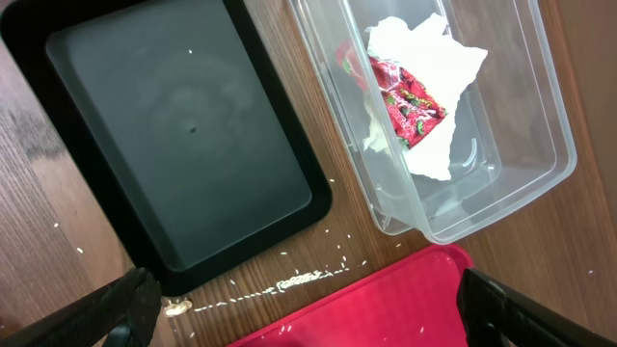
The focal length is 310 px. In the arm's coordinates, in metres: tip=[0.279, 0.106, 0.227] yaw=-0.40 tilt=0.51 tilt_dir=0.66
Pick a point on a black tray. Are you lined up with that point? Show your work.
Black tray: pixel (148, 71)
Where the gripper would land: (246, 203)
Offset right in the image: about -0.093 m
Offset up in the image: about 0.128 m
Image right, in the arm's axes = (cos(yaw), sin(yaw)) = (cos(-0.40), sin(-0.40)) = (0.921, -0.389)
Image up, in the arm's axes = (-sin(yaw), cos(yaw)) = (0.389, 0.921)
Move = offset right * image right + offset up * image up = -0.093 * (0.921, -0.389) + 0.128 * (0.389, 0.921) = (-0.036, 0.154) m
New position = tip + move = (0.279, 0.106) + (-0.036, 0.154) = (0.243, 0.260) m
Distance to move = sqrt((-0.036)^2 + 0.154^2) = 0.158 m
Lined up (within 0.02 m)? 0.158 >= 0.02, so no
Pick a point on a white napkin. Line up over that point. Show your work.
White napkin: pixel (444, 63)
Where the gripper would land: (246, 203)
Offset right in the image: about 0.207 m
Offset up in the image: about 0.154 m
Image right, in the arm's axes = (cos(yaw), sin(yaw)) = (cos(-0.40), sin(-0.40)) = (0.921, -0.389)
Image up, in the arm's axes = (-sin(yaw), cos(yaw)) = (0.389, 0.921)
Move = offset right * image right + offset up * image up = 0.207 * (0.921, -0.389) + 0.154 * (0.389, 0.921) = (0.251, 0.061) m
New position = tip + move = (0.279, 0.106) + (0.251, 0.061) = (0.530, 0.167) m
Distance to move = sqrt(0.251^2 + 0.061^2) = 0.258 m
Lined up before moving (within 0.02 m)? 0.258 >= 0.02, so no
